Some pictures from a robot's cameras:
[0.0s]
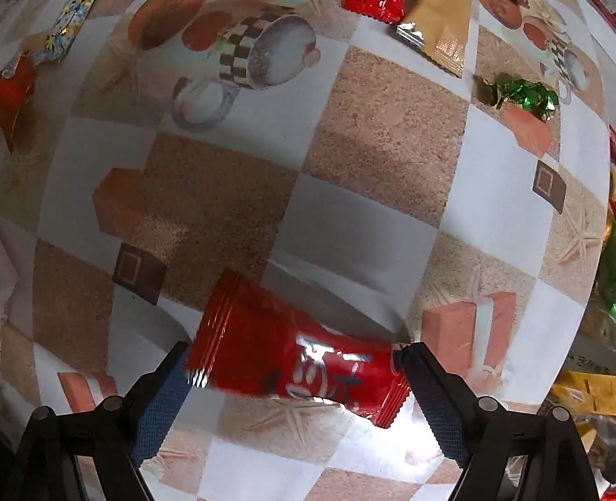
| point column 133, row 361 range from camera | 116 millimeters |
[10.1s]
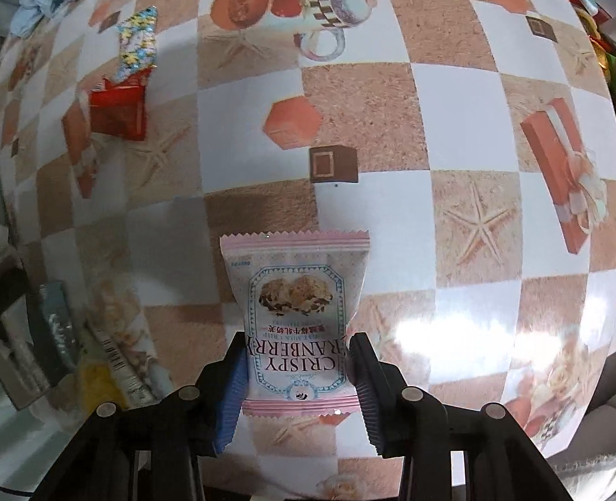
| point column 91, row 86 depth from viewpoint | 151 millimeters |
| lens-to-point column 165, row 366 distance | 177 millimeters |
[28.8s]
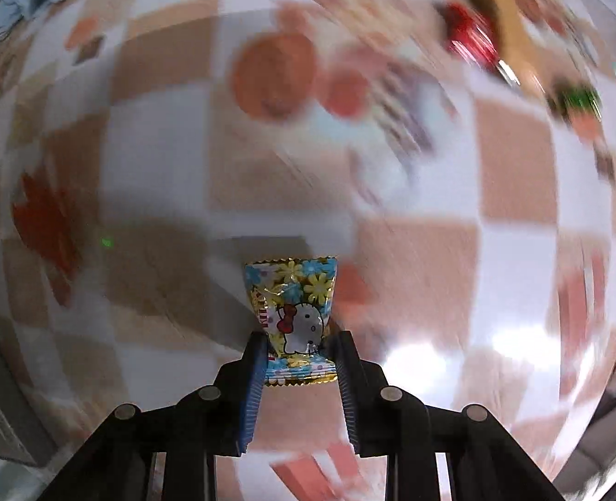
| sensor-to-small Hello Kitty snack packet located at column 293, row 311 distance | 106 millimeters |
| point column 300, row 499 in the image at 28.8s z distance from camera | 122 millimeters |
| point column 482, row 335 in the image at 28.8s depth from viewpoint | 111 millimeters |
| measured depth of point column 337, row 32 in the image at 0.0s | 105 millimeters |
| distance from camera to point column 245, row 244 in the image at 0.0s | 115 millimeters |
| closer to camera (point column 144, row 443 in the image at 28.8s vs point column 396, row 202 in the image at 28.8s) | point column 144, row 443 in the image at 28.8s |
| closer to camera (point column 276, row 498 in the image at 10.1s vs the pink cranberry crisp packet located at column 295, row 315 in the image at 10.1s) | the pink cranberry crisp packet located at column 295, row 315 in the image at 10.1s |
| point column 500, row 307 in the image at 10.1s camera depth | 145 millimeters |
